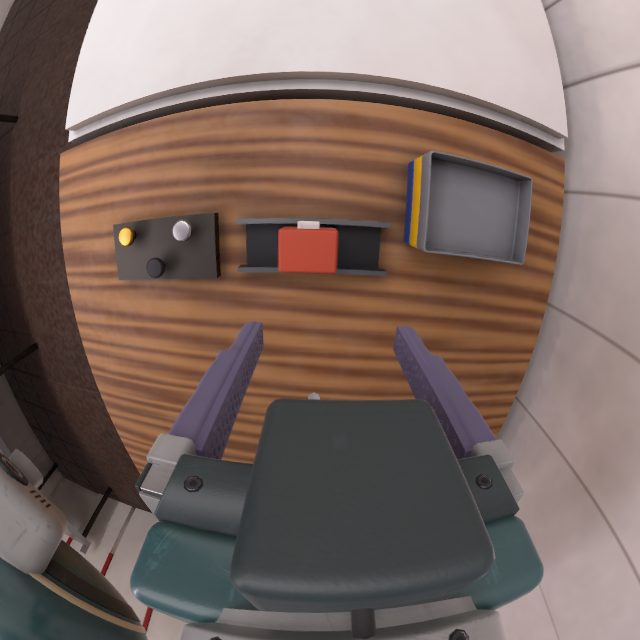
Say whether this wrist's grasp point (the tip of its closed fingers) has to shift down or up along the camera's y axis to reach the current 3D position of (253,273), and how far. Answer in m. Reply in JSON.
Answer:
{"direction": "up", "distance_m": 0.090}

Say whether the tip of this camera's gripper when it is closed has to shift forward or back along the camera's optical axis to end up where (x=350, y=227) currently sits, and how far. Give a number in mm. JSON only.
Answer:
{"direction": "forward", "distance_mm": 260}

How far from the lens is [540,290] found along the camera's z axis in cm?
46.6

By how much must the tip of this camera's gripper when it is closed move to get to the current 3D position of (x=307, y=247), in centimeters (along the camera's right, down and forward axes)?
(-2.2, -10.6, 19.2)

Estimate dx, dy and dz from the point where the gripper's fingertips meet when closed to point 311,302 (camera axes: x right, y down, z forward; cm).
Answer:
(-2.1, -4.0, 31.4)

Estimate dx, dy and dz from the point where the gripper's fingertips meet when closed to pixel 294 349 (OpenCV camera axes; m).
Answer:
(-0.053, 0.045, 0.349)

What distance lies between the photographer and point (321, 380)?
54.3 cm

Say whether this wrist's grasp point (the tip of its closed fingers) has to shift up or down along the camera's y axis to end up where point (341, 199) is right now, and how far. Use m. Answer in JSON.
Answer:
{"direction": "up", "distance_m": 0.203}

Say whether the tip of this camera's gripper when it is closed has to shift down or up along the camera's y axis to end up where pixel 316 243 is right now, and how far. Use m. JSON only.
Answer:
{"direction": "up", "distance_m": 0.111}

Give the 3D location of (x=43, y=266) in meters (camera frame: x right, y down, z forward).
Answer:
(-1.986, -0.384, 1.271)

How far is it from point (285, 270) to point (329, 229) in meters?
0.081

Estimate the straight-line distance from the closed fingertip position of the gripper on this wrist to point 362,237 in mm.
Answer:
308

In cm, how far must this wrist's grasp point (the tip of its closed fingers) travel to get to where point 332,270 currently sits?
21.8

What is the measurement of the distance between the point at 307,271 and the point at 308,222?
6.7 centimetres

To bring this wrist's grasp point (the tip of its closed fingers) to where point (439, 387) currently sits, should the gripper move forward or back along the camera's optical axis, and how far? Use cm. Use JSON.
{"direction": "back", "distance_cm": 6.3}

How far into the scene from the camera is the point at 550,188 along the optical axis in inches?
15.10

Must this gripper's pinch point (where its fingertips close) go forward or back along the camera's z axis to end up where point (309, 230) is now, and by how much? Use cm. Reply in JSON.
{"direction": "forward", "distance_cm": 18.5}

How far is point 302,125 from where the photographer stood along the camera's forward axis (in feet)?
1.213

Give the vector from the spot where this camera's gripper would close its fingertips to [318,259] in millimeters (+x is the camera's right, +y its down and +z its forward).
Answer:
(-8, -91, 198)

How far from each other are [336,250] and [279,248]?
0.076 meters
